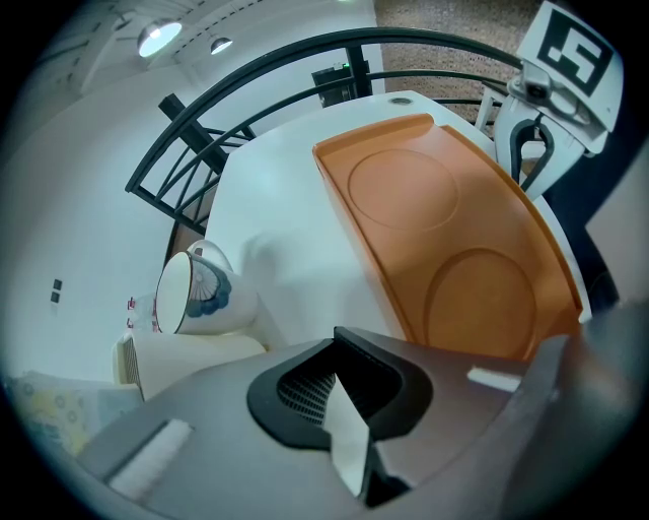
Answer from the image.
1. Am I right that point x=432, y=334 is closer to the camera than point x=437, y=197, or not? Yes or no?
Yes
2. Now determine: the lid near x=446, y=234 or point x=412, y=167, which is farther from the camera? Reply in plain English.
For the lid near x=446, y=234 versus point x=412, y=167, the deeper object is point x=412, y=167.
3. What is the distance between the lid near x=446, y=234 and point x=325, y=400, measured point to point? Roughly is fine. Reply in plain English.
Between the lid near x=446, y=234 and point x=325, y=400, the distance is 13 centimetres.
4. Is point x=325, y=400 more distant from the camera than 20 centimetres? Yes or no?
No
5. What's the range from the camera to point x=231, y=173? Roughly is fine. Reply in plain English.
Along the camera's viewing axis, point x=231, y=173 is 31 centimetres out.
